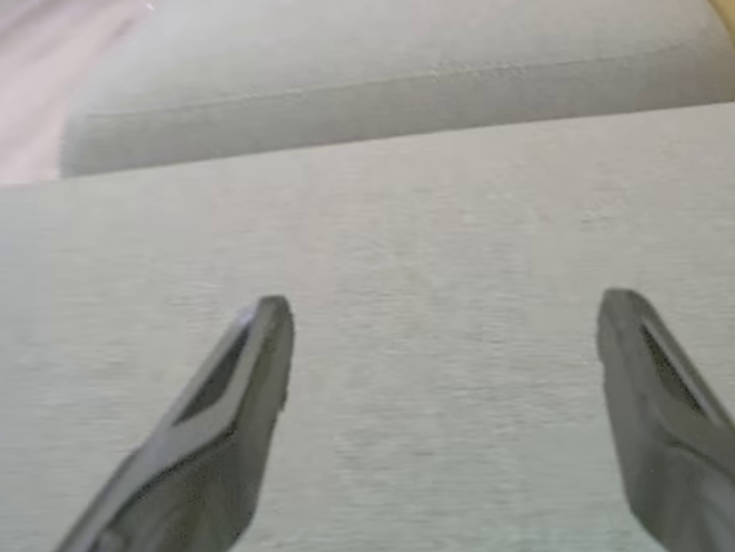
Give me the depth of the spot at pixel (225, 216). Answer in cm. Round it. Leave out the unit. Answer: 34
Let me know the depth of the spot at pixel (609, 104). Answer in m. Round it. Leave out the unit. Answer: 0.54
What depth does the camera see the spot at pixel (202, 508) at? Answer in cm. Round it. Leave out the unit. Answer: 8
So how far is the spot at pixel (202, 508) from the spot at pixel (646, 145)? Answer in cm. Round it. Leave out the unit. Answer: 31
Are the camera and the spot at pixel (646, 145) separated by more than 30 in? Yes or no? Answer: no
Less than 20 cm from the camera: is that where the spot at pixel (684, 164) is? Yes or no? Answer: no
